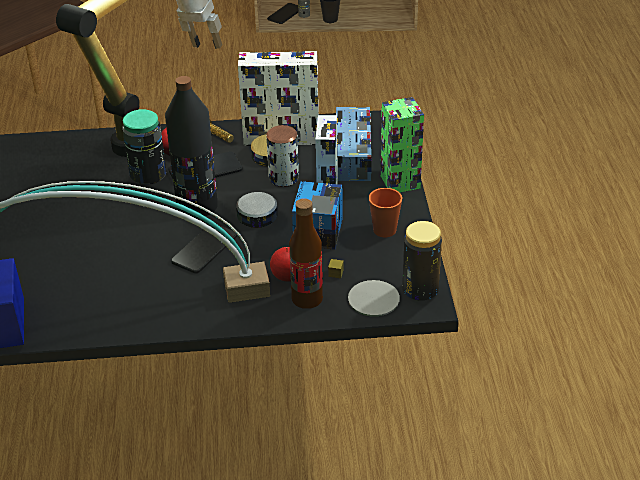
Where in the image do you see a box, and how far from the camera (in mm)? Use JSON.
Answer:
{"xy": [353, 143], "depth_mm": 2462}

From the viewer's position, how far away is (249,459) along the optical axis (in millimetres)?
2642

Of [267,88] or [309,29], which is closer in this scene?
[267,88]

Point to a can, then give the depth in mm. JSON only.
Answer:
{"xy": [257, 209], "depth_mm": 2338}

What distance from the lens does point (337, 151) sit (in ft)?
8.01

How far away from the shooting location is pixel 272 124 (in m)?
2.54

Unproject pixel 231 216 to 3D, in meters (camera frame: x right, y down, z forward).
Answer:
(-0.186, -0.049, 2.379)

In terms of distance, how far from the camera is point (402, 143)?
7.708 ft

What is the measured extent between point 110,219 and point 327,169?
0.47 metres

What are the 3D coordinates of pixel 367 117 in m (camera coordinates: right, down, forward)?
(0.107, -0.275, 2.539)

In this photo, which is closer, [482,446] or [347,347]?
[482,446]

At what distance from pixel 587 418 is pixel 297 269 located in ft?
3.28

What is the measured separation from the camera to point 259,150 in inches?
98.47

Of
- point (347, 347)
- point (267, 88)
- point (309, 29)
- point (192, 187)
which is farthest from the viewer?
point (309, 29)

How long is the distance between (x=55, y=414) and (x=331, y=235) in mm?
940

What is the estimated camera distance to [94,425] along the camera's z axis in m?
2.73

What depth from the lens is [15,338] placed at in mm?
2079

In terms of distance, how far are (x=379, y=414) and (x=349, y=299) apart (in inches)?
25.90

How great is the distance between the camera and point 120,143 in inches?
99.70
